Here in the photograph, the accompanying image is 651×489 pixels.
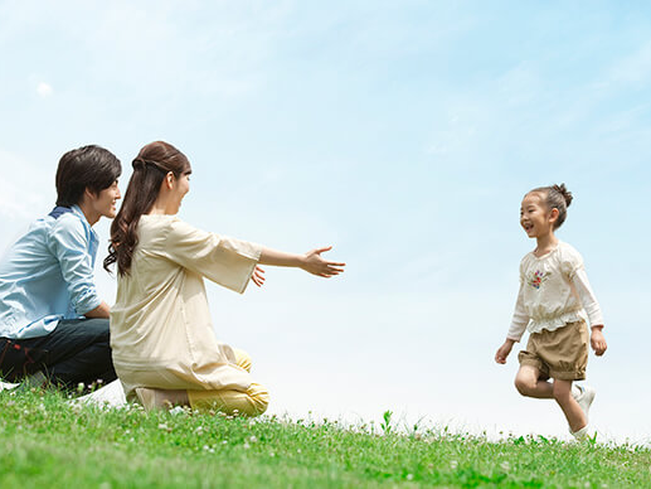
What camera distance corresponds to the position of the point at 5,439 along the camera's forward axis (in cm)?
482

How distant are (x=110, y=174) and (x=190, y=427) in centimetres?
300

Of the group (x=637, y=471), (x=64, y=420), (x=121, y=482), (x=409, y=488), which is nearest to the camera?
(x=121, y=482)

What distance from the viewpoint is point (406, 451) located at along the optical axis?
636 cm

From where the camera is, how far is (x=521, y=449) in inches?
302

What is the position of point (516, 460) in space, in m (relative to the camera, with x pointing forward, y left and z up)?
(6.70, -1.69, -1.91)

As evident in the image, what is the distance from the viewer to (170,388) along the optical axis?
22.7 feet

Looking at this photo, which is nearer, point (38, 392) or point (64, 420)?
point (64, 420)

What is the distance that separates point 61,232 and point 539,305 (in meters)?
5.48

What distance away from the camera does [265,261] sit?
266 inches

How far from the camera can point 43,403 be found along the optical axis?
6462 millimetres

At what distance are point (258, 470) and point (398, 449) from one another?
6.91 ft

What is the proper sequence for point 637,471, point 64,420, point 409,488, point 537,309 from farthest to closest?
point 537,309
point 637,471
point 64,420
point 409,488

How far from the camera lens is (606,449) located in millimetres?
8582

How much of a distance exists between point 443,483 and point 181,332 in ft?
9.17

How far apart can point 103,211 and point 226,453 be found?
3.41m

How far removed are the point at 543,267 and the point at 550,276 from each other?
14 cm

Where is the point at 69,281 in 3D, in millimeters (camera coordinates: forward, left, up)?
(7328, 2504, -364)

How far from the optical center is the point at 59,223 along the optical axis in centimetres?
737

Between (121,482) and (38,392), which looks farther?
(38,392)

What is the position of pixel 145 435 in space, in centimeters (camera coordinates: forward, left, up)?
(568, 136, -144)

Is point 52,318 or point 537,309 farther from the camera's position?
point 537,309

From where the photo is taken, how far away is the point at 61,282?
778cm
